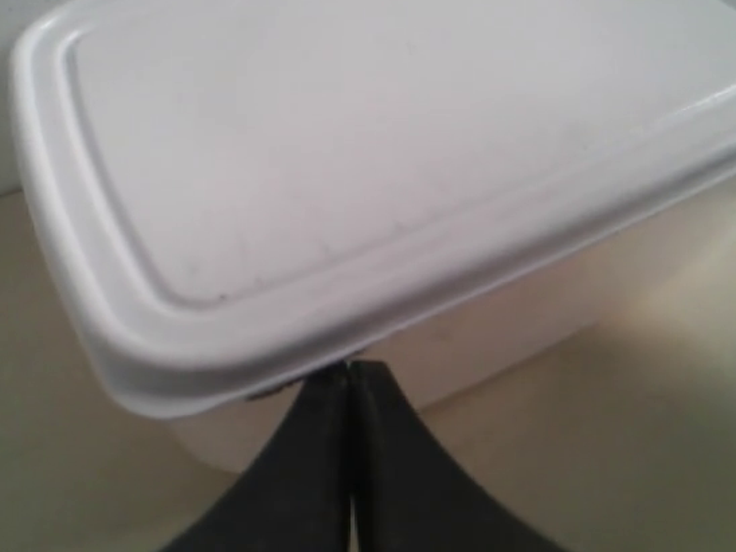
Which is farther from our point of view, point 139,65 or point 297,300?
point 139,65

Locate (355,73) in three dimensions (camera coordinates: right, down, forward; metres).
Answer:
(-0.003, -0.050, 0.161)

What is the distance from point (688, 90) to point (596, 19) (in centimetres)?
3.3

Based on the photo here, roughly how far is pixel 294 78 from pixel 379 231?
52mm

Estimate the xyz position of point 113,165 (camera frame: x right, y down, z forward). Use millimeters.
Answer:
(-55, -24, 140)

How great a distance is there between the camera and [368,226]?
0.13 meters

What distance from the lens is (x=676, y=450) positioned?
0.17 metres

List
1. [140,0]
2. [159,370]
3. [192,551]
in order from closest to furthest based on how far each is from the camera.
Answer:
[192,551]
[159,370]
[140,0]

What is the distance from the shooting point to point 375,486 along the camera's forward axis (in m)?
0.08

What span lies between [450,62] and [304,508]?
124 millimetres

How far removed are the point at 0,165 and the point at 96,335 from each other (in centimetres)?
13.1

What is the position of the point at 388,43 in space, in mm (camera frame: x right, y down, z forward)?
(5, -60, 169)

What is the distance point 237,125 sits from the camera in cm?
14.9

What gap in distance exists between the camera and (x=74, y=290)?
12.0cm

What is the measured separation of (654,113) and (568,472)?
0.09 meters

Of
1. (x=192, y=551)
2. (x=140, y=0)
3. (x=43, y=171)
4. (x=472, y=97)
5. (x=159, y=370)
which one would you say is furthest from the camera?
(x=140, y=0)

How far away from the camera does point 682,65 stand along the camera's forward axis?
6.55 inches

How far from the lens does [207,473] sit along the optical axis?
0.17m

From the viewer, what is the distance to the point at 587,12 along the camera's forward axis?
7.04 inches

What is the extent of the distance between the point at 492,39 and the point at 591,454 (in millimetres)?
109

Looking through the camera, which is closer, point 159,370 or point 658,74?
point 159,370

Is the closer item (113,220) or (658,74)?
(113,220)

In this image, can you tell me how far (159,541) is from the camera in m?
0.16
